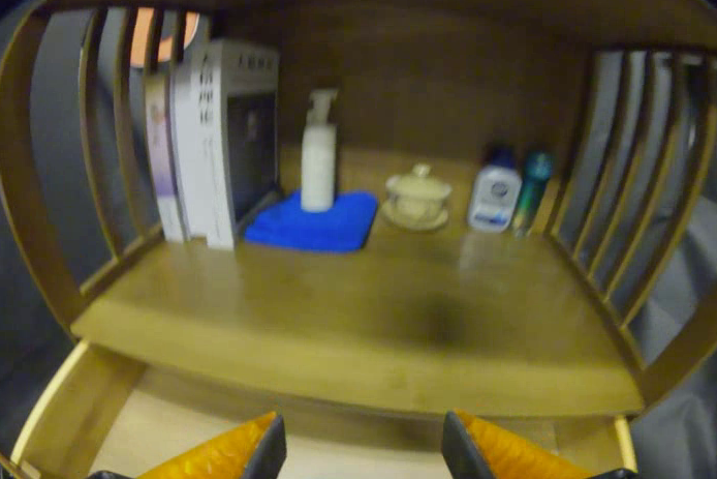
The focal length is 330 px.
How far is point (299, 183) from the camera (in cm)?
46.1
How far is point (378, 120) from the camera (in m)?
0.39
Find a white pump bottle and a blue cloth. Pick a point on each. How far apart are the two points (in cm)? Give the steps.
White pump bottle: pixel (318, 153), depth ~ 38.6 cm
Blue cloth: pixel (314, 223), depth ~ 37.6 cm
Difference in the image plane ~ 11.0 cm
Depth difference = 38.6 - 37.6 = 1.0 cm
Distance = sqrt(difference in the image plane**2 + depth difference**2) = sqrt(11.0**2 + 1.0**2) = 11.0 cm
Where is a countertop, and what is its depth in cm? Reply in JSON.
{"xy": [371, 315], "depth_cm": 27.7}
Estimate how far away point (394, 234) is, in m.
0.40
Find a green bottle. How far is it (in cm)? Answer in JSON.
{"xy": [532, 181], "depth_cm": 39.7}
